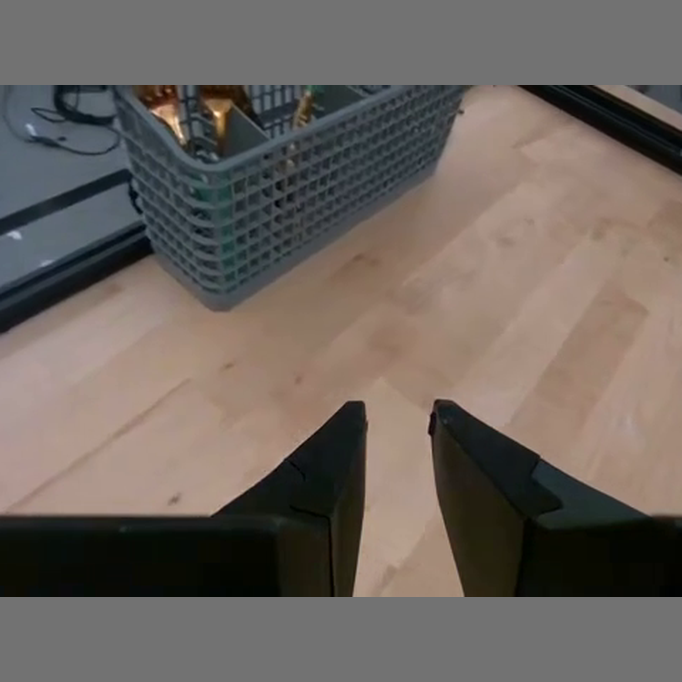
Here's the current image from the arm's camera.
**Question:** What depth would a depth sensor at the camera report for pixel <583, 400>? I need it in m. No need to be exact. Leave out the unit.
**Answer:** 0.35

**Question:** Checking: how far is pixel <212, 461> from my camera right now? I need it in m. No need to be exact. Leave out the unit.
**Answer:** 0.29

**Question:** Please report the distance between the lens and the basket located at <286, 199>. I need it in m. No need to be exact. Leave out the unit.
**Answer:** 0.33

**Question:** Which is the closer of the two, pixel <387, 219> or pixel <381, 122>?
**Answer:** pixel <381, 122>

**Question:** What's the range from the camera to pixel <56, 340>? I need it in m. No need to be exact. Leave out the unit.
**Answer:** 0.33

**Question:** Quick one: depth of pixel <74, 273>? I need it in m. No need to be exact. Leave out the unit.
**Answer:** 0.34

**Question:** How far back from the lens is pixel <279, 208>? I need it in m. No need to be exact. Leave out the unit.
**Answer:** 0.33

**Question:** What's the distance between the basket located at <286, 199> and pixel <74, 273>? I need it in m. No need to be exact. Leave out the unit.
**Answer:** 0.16

